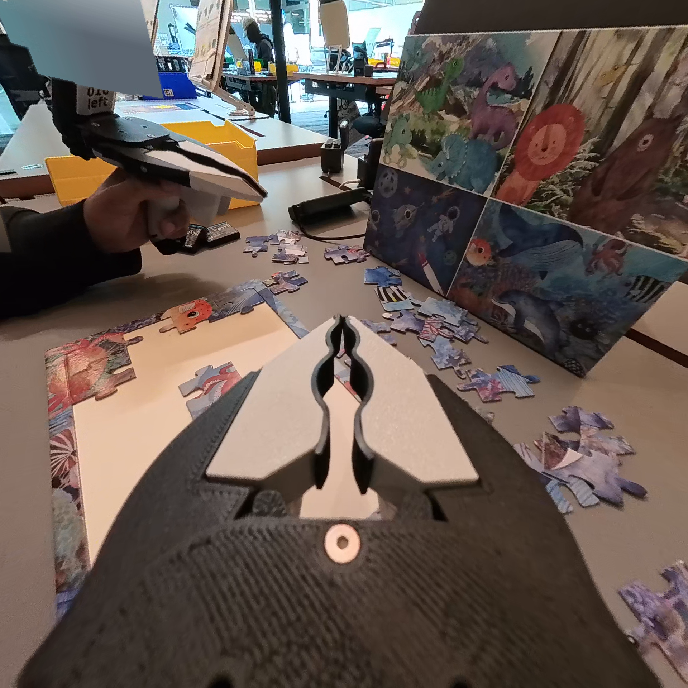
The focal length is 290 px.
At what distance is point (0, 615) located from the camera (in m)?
0.15

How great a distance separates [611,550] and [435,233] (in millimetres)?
297

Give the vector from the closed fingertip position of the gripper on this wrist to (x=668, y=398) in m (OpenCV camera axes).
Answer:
(0.276, 0.061, 0.093)

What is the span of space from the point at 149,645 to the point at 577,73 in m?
0.34

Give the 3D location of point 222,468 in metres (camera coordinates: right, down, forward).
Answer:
(-0.028, 0.028, 0.066)

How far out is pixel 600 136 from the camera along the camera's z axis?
0.21 m

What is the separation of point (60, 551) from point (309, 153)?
2.959ft

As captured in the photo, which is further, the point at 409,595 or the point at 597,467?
the point at 597,467

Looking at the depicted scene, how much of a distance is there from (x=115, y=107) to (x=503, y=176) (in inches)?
66.88

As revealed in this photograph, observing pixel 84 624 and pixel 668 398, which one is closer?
pixel 84 624

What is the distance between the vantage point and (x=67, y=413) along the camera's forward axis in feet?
0.74

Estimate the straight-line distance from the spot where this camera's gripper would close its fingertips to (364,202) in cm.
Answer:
48.7

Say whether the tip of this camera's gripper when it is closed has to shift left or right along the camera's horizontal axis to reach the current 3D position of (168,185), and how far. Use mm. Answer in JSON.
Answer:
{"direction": "left", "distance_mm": 166}

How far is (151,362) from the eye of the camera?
26.6 centimetres

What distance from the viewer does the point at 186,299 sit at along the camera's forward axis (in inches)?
13.15

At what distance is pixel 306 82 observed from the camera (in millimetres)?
2575

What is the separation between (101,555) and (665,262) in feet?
1.04

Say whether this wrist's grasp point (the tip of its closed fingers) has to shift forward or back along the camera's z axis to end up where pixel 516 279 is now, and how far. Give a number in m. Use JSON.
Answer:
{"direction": "forward", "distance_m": 0.124}

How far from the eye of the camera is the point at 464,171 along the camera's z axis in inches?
11.17

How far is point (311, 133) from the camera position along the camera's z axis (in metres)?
0.90

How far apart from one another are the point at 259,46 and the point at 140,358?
518.2 cm

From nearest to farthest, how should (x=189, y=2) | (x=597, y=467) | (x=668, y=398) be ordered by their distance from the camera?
(x=597, y=467) → (x=668, y=398) → (x=189, y=2)

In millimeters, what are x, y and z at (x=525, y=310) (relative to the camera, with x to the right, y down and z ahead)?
(175, -32, 279)

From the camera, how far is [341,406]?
0.772ft

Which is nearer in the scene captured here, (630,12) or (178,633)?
(178,633)

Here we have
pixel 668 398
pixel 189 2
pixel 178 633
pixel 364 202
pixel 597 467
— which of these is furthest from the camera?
pixel 189 2

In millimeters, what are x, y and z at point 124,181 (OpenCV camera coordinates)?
(-207, -153, 272)
